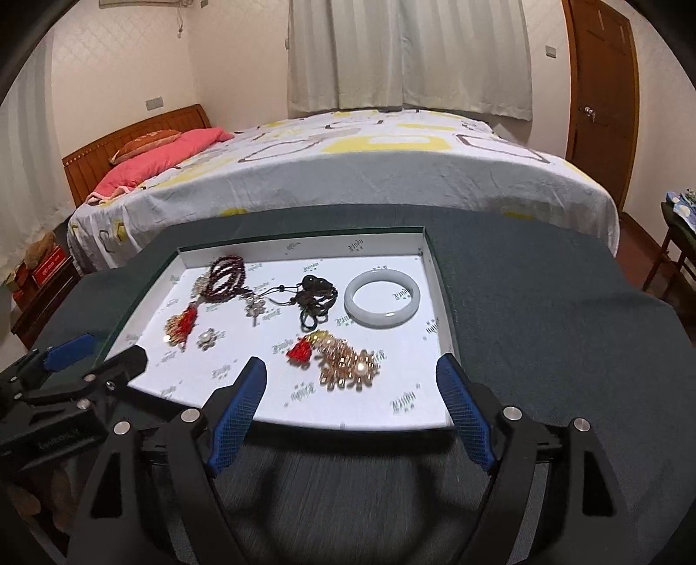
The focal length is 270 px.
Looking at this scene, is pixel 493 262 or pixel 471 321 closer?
pixel 471 321

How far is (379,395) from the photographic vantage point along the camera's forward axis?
0.18 meters

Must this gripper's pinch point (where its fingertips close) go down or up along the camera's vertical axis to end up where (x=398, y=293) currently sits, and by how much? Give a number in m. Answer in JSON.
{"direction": "up", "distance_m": 0.034}

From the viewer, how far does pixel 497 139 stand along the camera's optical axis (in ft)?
2.00

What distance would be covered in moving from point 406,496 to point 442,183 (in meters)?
0.45

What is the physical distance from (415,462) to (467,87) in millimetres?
1865

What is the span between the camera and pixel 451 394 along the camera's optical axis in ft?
0.32

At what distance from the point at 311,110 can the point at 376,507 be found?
6.534 ft

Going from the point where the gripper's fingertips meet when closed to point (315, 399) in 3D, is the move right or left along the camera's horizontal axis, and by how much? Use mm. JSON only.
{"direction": "left", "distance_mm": 27}

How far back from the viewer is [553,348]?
0.18m

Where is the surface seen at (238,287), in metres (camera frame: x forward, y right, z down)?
(0.279, -0.127, -0.005)

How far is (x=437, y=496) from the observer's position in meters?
0.12

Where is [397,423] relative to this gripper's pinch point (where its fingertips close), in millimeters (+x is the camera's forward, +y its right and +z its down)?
(29, 29, 51)

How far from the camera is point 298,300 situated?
0.25m

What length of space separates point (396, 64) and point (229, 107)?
4.396ft

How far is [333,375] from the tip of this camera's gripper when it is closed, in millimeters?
70

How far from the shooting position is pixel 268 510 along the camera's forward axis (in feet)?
0.39

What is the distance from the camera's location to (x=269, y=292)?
0.890ft

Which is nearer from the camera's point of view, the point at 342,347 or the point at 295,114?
the point at 342,347

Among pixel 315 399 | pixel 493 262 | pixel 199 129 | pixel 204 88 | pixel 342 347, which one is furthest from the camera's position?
pixel 204 88

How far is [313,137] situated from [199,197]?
0.39 meters

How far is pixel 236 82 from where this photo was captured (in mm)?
1455

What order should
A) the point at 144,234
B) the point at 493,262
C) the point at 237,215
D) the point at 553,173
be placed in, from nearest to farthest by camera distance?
the point at 493,262 < the point at 553,173 < the point at 237,215 < the point at 144,234

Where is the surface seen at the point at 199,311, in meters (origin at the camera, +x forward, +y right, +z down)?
(0.262, -0.170, 0.022)

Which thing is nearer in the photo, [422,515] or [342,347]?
[422,515]

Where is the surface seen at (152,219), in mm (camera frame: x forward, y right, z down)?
(595, -577, -210)

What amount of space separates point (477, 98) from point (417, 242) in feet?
5.45
